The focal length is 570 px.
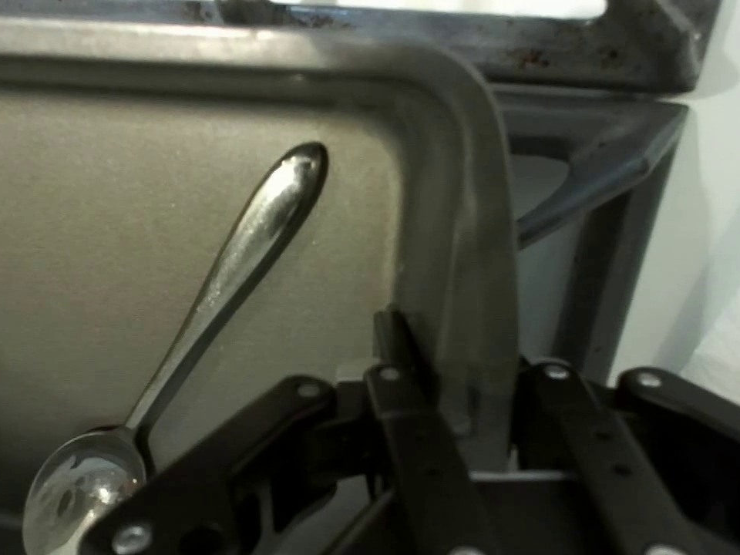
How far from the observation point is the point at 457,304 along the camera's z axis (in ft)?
0.41

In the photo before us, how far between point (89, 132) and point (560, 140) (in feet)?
0.46

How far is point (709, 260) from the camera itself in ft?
0.63

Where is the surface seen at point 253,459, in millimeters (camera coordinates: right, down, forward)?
(-20, 32, 97)

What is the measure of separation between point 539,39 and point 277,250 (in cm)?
9.6

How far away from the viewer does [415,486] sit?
0.279 ft

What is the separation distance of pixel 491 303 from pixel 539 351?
0.10 meters

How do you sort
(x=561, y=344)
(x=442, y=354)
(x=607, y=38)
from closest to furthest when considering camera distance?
(x=442, y=354) < (x=607, y=38) < (x=561, y=344)

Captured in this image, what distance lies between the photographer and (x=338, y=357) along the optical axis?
7.40 inches

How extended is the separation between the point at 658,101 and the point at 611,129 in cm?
1.7

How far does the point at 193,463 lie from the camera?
0.10m

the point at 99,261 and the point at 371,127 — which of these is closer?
the point at 371,127

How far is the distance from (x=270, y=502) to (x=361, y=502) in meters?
0.12

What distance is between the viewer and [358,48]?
0.340 feet

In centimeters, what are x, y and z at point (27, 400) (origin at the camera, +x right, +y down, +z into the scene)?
(-12.8, 4.6, 20.3)

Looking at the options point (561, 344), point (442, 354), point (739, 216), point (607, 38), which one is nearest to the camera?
point (442, 354)

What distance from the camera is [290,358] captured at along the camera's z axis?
189 mm

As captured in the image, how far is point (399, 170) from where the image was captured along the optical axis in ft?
0.51

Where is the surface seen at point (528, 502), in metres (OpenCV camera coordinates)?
(0.025, 0.036, 0.092)

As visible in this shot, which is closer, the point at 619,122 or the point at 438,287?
the point at 438,287

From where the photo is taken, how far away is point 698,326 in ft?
0.66

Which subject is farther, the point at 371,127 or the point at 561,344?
the point at 561,344

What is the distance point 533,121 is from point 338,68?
0.09 metres
